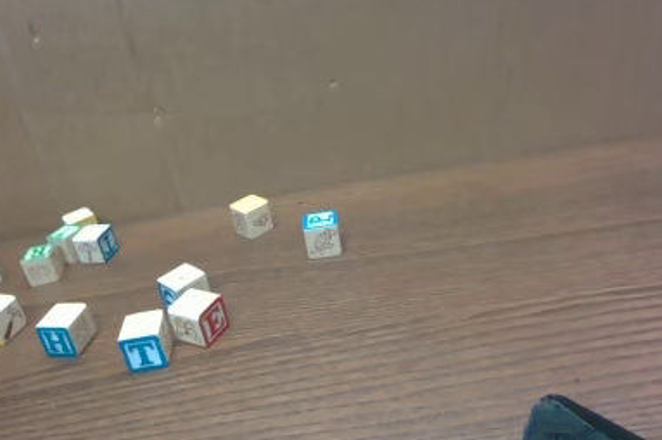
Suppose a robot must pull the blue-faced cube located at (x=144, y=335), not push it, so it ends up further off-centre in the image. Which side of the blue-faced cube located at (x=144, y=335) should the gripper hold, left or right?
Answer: left
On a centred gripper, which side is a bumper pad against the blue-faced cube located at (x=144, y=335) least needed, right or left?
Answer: right
